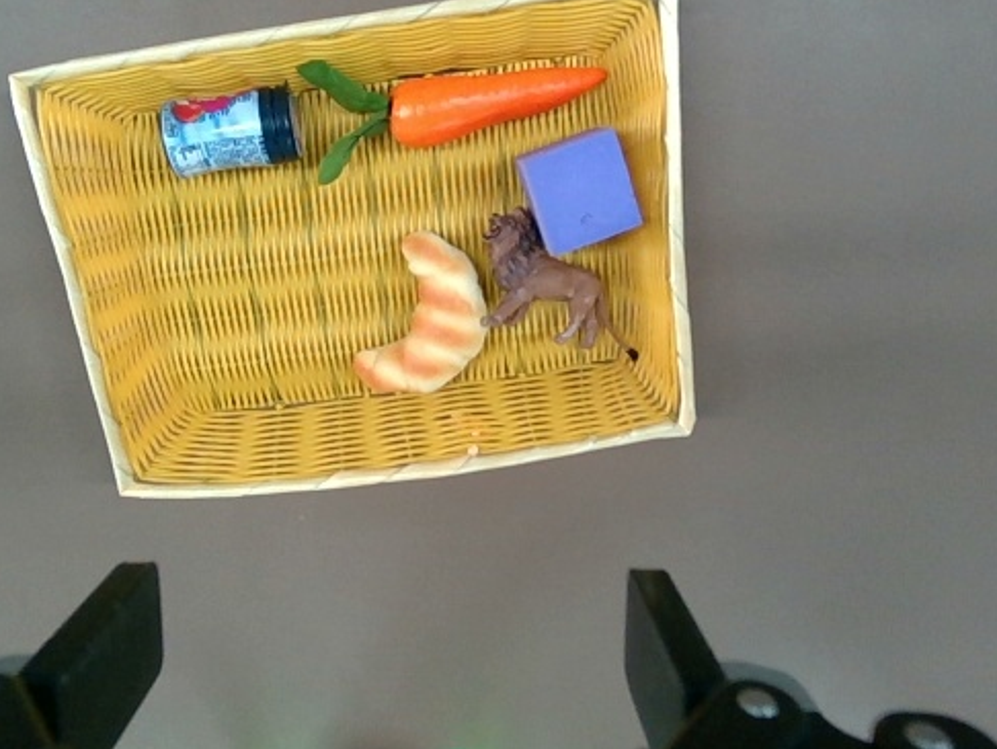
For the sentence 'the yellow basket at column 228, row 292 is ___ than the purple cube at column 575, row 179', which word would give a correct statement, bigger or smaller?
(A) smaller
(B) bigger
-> B
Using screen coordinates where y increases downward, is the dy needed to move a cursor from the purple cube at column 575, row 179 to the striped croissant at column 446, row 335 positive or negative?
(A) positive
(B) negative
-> A
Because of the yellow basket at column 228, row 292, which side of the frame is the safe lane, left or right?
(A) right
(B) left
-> A
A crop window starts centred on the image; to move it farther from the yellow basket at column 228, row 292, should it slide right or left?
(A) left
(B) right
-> B
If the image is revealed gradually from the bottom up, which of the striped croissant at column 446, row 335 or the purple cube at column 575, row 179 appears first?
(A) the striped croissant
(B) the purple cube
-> A
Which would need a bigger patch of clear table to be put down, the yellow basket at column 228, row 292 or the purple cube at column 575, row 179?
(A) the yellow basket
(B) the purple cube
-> A
